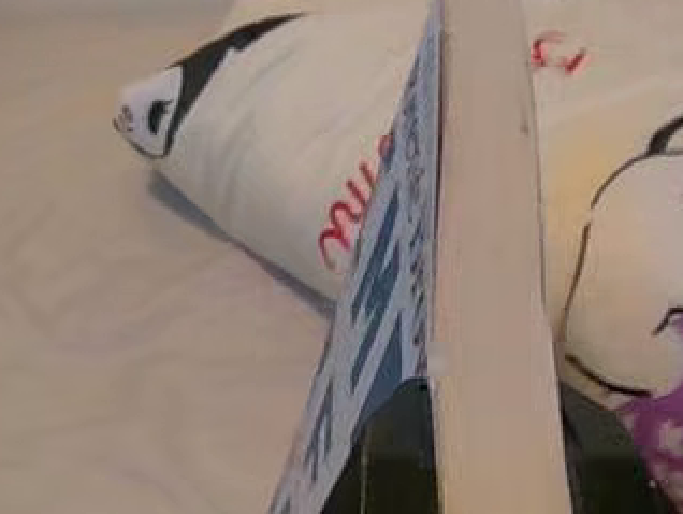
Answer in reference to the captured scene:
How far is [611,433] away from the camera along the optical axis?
0.284 feet

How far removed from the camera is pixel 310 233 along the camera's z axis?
1.288 feet

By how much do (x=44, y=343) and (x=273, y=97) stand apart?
16.9 centimetres

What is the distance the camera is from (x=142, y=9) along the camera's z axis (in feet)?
3.048

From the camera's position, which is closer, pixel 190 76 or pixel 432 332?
pixel 432 332

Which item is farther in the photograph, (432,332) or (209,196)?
(209,196)

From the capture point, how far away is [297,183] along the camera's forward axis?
402 mm

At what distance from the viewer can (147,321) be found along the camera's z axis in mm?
449

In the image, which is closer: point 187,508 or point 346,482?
point 346,482

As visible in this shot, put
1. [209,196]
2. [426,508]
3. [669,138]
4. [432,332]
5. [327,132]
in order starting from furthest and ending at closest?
[209,196] > [327,132] > [669,138] > [432,332] > [426,508]

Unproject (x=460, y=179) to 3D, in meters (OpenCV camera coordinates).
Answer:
(0.017, -0.011, 0.124)

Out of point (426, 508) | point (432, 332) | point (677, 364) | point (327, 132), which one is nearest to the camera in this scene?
point (426, 508)

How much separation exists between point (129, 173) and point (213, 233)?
0.126 m

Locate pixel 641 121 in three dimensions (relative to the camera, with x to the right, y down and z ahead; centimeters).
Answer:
(10.8, -4.8, 30.8)

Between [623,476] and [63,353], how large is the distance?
39.0 centimetres

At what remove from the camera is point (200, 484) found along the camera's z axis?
13.01 inches

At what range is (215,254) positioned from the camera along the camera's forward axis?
498 mm

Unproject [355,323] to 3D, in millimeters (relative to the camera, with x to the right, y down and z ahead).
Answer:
(3, 14, 187)

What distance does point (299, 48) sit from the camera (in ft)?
1.450

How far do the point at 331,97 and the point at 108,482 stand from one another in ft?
0.643

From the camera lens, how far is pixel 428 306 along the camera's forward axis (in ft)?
0.344

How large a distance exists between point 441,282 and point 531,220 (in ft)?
0.063
